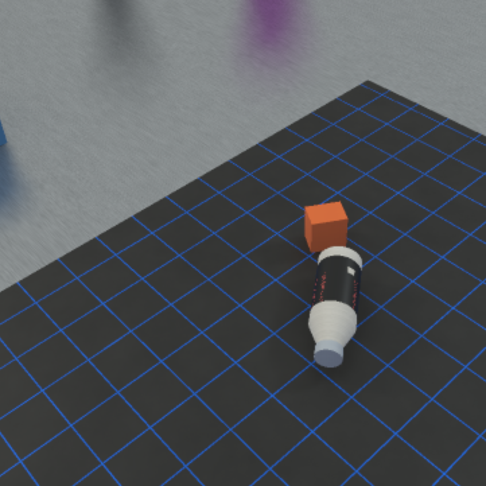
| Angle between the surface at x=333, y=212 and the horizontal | 0 deg |
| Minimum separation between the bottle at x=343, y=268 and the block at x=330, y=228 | 4 cm |
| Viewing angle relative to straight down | 46 deg |
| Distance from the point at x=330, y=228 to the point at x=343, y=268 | 8 cm |
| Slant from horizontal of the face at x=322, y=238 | 90 deg |
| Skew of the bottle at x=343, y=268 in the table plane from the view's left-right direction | 79 deg |
